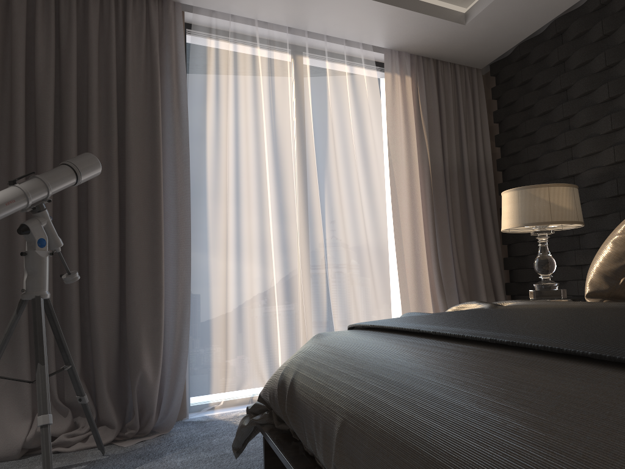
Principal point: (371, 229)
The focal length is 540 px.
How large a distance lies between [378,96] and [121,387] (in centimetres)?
257

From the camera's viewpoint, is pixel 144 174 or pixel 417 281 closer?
pixel 144 174

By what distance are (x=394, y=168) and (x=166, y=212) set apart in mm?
1655

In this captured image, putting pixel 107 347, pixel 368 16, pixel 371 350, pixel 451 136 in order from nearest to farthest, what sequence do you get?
1. pixel 371 350
2. pixel 107 347
3. pixel 368 16
4. pixel 451 136

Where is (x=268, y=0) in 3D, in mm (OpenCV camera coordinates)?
(-635, -1410, 3309)

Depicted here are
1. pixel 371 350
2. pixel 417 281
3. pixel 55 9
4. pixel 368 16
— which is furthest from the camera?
pixel 417 281

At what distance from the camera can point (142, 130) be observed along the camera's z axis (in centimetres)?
306

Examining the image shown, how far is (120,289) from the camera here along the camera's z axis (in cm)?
293

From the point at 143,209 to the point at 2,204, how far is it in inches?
36.2

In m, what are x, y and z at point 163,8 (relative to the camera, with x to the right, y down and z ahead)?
(-1.27, -1.34, 3.27)

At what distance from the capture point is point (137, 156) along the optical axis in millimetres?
3003

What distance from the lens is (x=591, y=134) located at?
3450 mm

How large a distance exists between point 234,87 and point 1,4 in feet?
4.16

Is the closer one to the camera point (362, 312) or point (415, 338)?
point (415, 338)

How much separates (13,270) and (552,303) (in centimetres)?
252

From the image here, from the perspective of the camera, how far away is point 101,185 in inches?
115

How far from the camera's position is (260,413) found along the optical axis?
195 cm

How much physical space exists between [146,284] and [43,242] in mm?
716

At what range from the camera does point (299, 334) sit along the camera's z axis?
344cm

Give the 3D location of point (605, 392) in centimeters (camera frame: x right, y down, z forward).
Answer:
(31, 22, 72)

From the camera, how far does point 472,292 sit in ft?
13.7

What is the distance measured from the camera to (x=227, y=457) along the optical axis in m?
2.38

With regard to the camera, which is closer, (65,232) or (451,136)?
(65,232)
